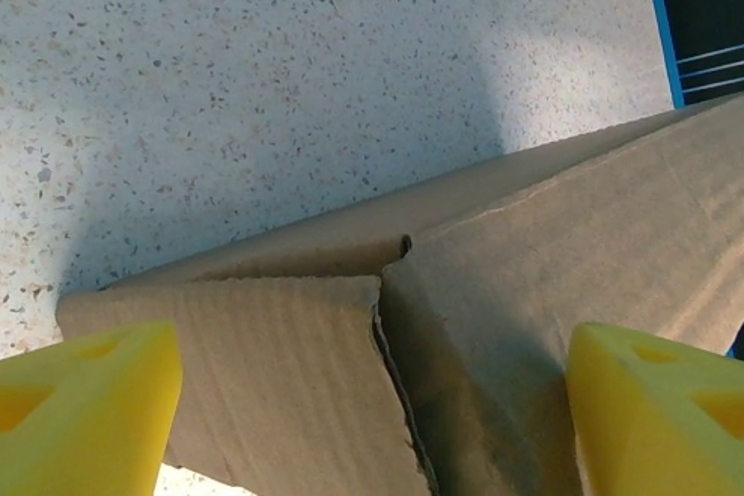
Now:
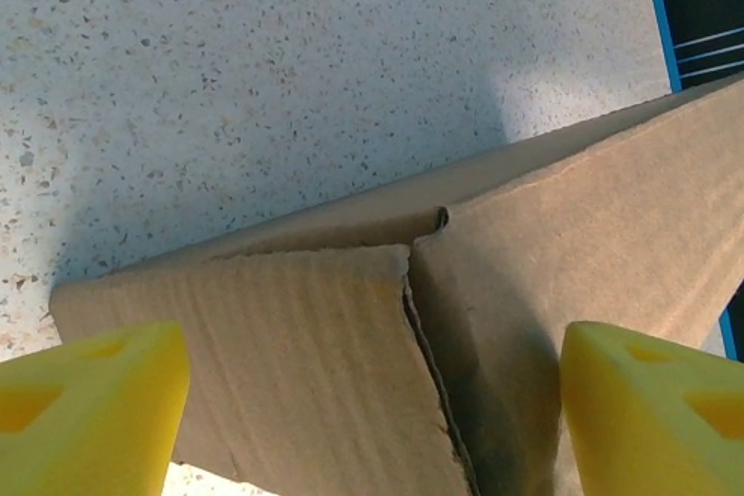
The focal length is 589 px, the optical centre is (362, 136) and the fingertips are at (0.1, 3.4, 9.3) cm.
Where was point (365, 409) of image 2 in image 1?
[342, 423]
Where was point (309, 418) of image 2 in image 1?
[294, 429]
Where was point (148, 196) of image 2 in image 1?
[157, 210]
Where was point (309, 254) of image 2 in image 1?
[293, 280]
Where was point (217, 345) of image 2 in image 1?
[211, 359]
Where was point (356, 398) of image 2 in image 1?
[334, 413]
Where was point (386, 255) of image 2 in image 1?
[359, 286]
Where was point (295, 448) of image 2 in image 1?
[282, 456]
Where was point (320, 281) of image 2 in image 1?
[302, 306]
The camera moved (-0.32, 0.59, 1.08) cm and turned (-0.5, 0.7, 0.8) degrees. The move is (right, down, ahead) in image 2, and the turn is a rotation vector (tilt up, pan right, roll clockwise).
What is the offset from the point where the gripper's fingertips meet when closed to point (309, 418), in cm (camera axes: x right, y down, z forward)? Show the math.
Match in image 1: (294, 429)
Lens distortion: small, but the point shifts too little to triangulate reliably
Depth by eye ≈ 9.9 cm
Right of the camera = (x - centre x) * depth / focal length = (309 - 362) * 9.9 / 589 = -0.9 cm
Down from the camera = (y - centre y) * depth / focal length = (418 - 136) * 9.9 / 589 = 4.7 cm
Offset = (right, down, depth) - fingertips = (-0.9, 4.7, 9.9) - (0.1, 3.4, 9.3) = (-1.0, 1.3, 0.6) cm
Would the fingertips close on that exact spot? maybe
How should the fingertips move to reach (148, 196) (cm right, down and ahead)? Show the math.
Match in image 1: (157, 210)
Lens distortion: small
With the camera's turn undone = (157, 210) rotated by (0.5, -0.7, -0.8) degrees = (150, 208)
Disparity in y = 208 - 196 = 12 px
Pixels from centre = 208 - 136 = 72 px
Depth = (focal length * move down - pixels from centre * move ahead) / disparity = (589 * 0.59 - 72 * 1.08) / 12 = (347.51 - 77.76) / 12 = 269.75 / 12 = 22.5 cm
Right of the camera = (x - centre x) * depth / focal length = (148 - 362) * 22.5 / 589 = -8.2 cm
Down from the camera = (y - centre y) * depth / focal length = (196 - 136) * 22.5 / 589 = 2.3 cm
Offset = (right, down, depth) - fingertips = (-8.2, 2.3, 22.5) - (0.1, 3.4, 9.3) = (-8.3, -1.1, 13.2) cm
Would the fingertips close on that exact spot? no
